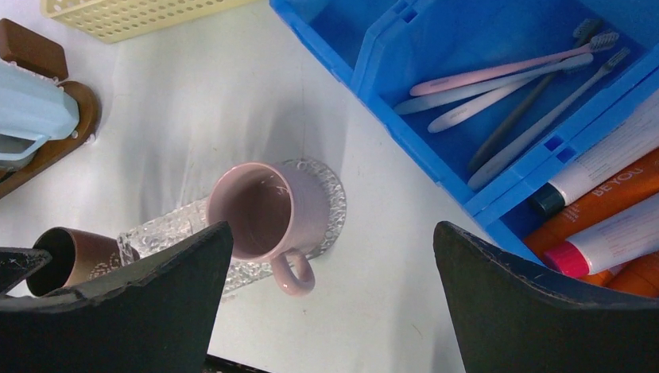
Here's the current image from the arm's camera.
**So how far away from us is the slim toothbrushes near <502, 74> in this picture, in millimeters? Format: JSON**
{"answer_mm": 329}

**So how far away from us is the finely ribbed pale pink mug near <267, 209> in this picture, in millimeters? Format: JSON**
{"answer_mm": 391}

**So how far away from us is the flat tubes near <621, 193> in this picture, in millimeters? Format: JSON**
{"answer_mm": 274}

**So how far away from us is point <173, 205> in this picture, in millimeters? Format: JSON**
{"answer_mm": 439}

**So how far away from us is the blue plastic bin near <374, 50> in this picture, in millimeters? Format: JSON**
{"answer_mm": 276}

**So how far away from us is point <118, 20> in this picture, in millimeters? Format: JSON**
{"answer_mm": 450}

